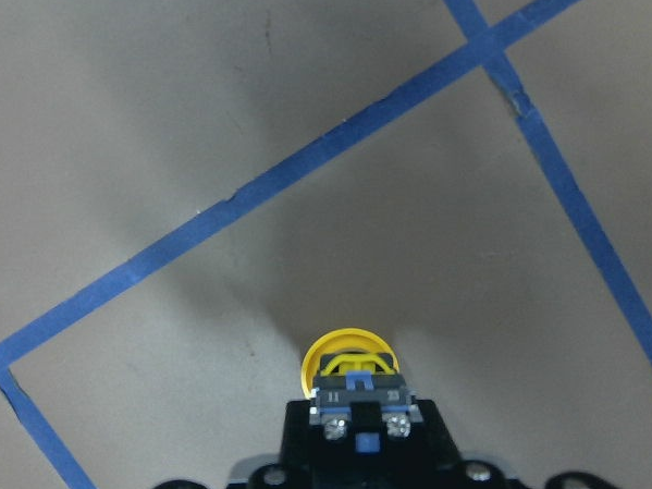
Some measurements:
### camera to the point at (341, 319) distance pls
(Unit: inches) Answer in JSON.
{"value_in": 8.4}

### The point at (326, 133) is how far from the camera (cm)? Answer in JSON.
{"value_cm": 20.3}

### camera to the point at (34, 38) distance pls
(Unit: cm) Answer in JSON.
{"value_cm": 19.5}

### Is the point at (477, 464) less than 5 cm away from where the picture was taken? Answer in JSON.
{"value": false}

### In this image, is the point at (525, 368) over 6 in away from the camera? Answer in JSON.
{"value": true}

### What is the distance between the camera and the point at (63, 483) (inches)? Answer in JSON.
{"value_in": 8.7}

